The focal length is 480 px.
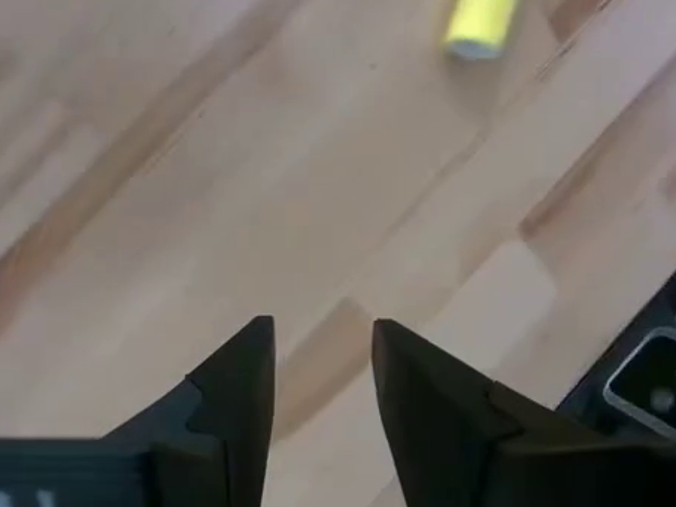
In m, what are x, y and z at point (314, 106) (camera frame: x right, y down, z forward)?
(-0.008, -0.048, 0.159)

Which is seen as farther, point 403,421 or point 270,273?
point 270,273

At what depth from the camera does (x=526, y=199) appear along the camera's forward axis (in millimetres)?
208

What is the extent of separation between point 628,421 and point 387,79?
18.6 cm

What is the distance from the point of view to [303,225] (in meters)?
0.168

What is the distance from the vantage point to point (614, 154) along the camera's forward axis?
22.3 cm

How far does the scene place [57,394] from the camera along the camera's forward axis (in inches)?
5.72

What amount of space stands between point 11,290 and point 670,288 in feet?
0.966

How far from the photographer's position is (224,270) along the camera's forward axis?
0.159m

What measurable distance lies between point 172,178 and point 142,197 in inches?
0.43

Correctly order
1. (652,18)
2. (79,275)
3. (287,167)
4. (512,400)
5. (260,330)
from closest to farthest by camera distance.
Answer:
(512,400) → (260,330) → (79,275) → (287,167) → (652,18)

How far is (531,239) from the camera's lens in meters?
0.215

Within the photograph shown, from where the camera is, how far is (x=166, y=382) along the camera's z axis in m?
0.160

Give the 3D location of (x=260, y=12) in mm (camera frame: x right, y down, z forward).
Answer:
(-24, -72, 144)

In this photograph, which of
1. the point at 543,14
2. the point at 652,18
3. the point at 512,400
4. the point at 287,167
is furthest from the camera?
the point at 652,18

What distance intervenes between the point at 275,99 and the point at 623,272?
191 mm

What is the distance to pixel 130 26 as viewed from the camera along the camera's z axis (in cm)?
13.0

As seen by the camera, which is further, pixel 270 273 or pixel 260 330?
pixel 270 273

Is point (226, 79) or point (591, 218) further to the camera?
point (591, 218)

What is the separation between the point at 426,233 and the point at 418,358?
0.362ft

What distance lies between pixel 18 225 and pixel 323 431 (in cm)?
13.3

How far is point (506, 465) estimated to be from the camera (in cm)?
5.8

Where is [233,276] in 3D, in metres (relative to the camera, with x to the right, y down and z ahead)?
(-0.036, 0.008, 0.161)
